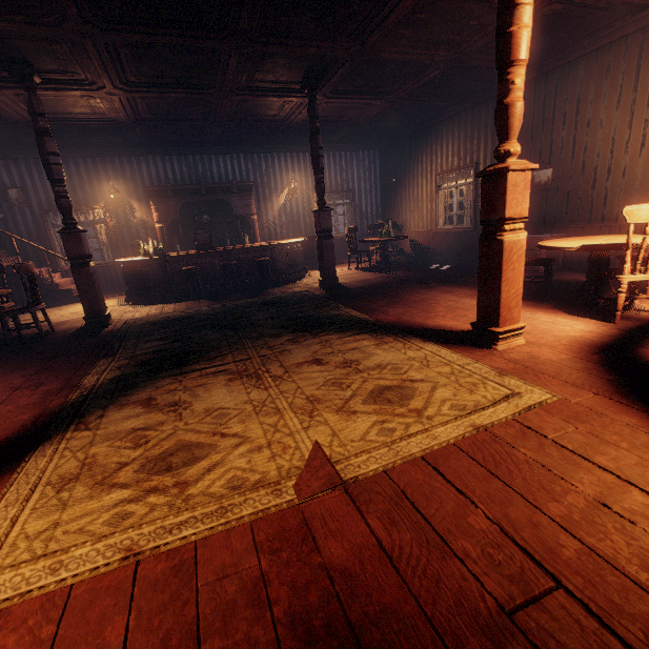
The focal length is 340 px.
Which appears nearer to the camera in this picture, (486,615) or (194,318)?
(486,615)

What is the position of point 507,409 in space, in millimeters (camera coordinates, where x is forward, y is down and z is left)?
(2271, 571, -1228)

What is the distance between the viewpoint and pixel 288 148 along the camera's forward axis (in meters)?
11.2

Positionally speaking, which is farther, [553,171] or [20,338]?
[553,171]

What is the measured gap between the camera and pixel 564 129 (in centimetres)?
659

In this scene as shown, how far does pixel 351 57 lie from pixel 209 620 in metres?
7.14

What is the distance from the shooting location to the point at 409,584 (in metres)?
1.27

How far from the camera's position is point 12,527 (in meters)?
1.66

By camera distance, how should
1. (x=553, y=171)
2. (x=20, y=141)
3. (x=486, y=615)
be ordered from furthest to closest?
(x=20, y=141) → (x=553, y=171) → (x=486, y=615)

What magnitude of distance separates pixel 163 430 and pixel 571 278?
681 cm

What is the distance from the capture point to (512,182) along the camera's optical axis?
9.57ft

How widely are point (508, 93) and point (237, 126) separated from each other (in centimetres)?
763

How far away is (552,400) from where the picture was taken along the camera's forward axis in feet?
7.66

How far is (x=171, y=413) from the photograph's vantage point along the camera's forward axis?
2605 mm

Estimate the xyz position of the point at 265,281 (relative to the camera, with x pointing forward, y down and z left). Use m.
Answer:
(8.24, -1.06, 1.45)

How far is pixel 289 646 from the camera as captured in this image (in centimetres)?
111

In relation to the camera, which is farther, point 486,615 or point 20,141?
point 20,141

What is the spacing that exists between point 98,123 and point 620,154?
10314mm

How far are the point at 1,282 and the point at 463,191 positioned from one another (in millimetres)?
30377

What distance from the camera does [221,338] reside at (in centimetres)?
439

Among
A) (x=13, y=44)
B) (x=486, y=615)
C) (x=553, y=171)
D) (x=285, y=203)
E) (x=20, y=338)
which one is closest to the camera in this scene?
(x=486, y=615)

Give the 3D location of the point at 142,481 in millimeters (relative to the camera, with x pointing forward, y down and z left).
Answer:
(1904, 893, 1039)

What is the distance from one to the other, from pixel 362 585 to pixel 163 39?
634 centimetres
